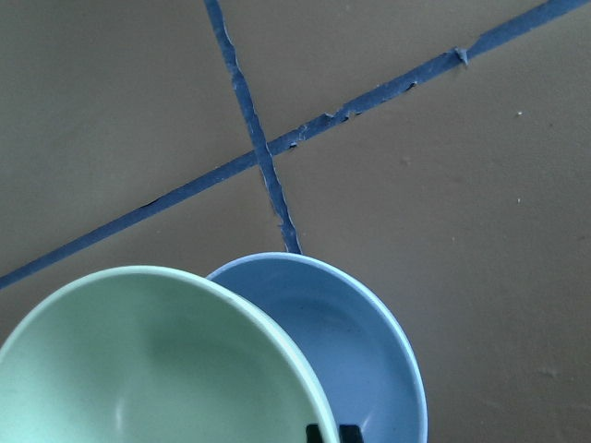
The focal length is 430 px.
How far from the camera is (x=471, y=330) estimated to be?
0.222 meters

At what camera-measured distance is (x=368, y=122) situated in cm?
24.7

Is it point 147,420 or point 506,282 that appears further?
point 506,282

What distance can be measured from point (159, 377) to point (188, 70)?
0.206 meters

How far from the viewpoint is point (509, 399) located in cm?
21.3

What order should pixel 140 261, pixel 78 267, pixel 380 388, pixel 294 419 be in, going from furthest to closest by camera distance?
pixel 78 267
pixel 140 261
pixel 380 388
pixel 294 419

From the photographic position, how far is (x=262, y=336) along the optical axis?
17.9 cm

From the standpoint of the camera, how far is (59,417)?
0.185 metres

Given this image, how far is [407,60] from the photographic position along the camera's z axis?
0.787 ft

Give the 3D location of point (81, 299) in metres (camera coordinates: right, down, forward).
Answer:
(-0.089, 0.033, 0.177)

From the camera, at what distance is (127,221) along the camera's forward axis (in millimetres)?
317

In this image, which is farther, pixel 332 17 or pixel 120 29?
pixel 120 29

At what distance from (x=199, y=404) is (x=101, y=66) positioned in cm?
27.1

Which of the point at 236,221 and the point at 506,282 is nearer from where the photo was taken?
the point at 506,282

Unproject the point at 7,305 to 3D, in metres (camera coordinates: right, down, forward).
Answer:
(-0.249, 0.073, 0.367)

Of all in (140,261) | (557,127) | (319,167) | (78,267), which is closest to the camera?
(557,127)

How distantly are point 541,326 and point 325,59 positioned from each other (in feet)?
0.619

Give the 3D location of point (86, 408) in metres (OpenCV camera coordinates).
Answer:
(-0.094, 0.084, 0.190)

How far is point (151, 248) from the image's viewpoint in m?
0.307

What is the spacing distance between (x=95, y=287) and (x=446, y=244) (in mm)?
172

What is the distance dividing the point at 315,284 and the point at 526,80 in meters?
0.154

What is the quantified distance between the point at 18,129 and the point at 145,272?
0.285 meters

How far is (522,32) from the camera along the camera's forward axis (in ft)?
0.713
